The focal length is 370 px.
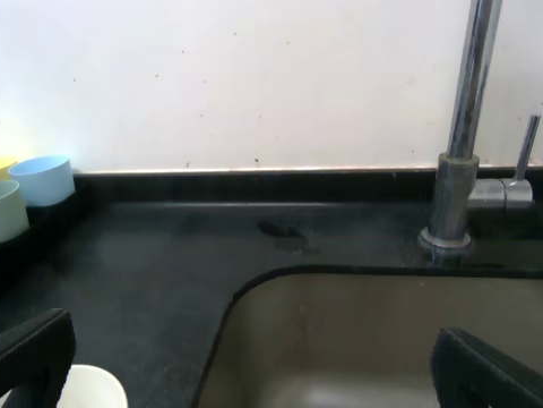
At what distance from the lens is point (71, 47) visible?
1.508ft

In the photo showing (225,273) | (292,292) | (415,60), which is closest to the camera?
(292,292)

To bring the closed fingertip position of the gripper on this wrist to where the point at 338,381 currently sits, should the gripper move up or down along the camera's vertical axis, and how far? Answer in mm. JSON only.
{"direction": "down", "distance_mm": 93}

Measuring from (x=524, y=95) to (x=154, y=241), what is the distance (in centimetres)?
45.5

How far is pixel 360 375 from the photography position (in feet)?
0.892

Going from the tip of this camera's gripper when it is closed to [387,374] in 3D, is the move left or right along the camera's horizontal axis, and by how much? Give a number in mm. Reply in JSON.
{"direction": "right", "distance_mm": 89}

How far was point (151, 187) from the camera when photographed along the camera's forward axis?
516 millimetres

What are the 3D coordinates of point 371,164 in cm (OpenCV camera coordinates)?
(12.6, -4.9, 47.6)

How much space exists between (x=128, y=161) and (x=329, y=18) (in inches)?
12.82

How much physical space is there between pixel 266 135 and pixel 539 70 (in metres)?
0.307

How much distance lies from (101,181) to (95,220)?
0.056 metres

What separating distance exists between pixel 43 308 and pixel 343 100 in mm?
394

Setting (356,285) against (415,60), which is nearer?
(356,285)

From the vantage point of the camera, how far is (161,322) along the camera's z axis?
0.325 m

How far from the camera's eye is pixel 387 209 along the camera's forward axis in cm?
46.2

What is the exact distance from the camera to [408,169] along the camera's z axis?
0.459 meters

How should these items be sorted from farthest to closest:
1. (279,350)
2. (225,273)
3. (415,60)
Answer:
(415,60) > (225,273) > (279,350)

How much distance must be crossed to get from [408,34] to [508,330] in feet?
0.996

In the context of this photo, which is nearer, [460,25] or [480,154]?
[460,25]

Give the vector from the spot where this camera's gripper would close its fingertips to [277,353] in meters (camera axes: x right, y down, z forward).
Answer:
(0.009, 0.082, 0.196)

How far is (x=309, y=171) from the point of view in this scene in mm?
476

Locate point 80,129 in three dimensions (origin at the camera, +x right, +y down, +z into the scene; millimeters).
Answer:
(-271, -105, 512)

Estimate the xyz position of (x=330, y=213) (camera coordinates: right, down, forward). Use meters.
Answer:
(0.073, 0.012, 0.465)

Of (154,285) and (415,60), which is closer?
(154,285)

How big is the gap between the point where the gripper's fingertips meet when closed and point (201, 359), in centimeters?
21.5

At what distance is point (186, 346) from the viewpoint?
0.299 metres

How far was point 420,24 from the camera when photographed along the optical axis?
400 millimetres
